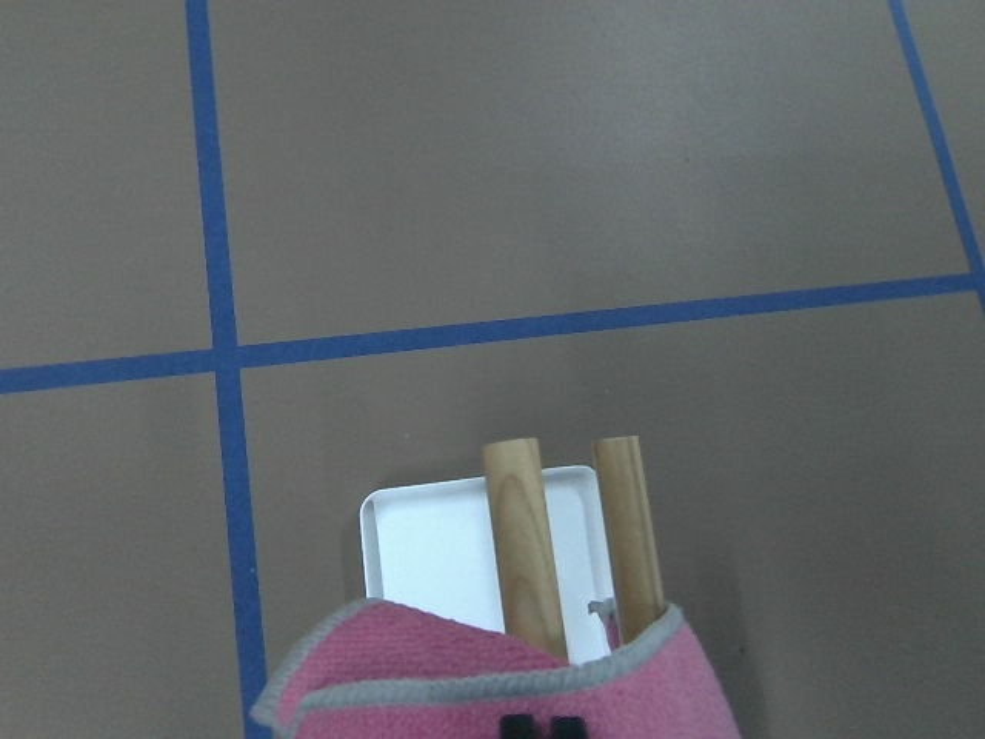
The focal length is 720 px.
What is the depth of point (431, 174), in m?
0.345
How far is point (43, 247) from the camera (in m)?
0.301
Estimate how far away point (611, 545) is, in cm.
21.6
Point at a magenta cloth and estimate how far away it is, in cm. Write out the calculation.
Position in the image: (388, 670)
Edge pixels: (280, 669), (710, 669)
Apparent size = 710 - 280 = 430 px
Actual size ≈ 10.8 cm
Distance = focal length * actual size / apparent size = 720 * 10.8 / 430 = 18.1 cm
